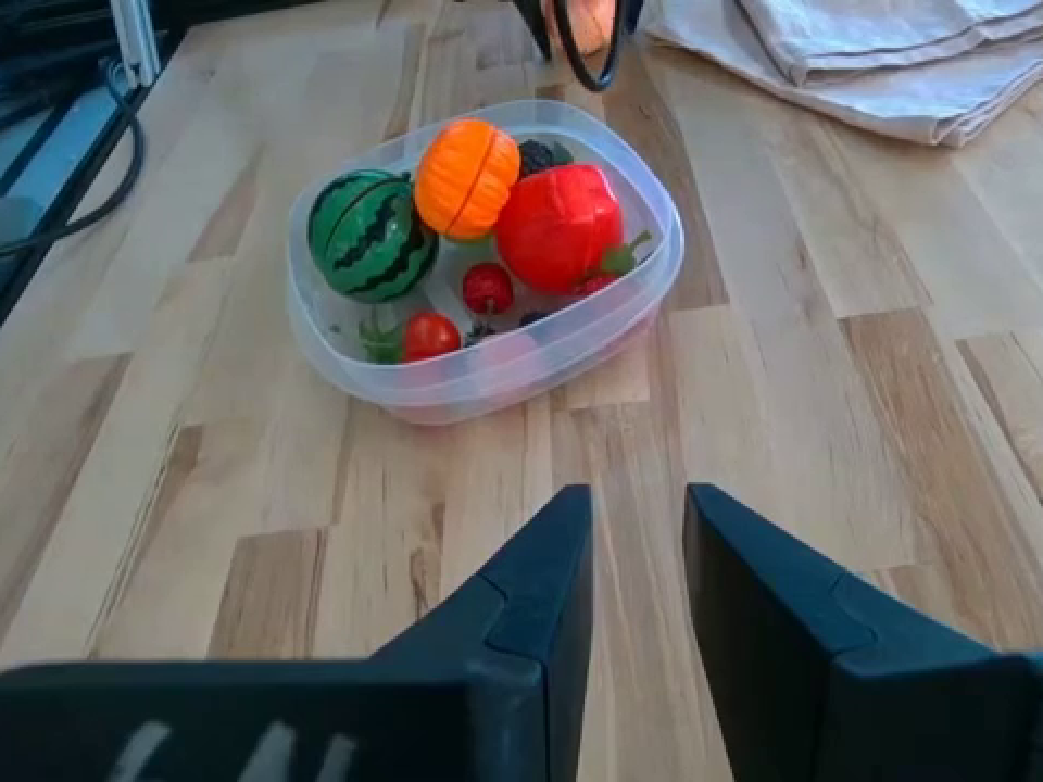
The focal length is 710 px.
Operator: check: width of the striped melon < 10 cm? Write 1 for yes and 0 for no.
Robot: 1
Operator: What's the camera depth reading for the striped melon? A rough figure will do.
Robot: 30 cm.
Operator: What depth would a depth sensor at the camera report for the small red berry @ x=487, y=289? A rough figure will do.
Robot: 31 cm.
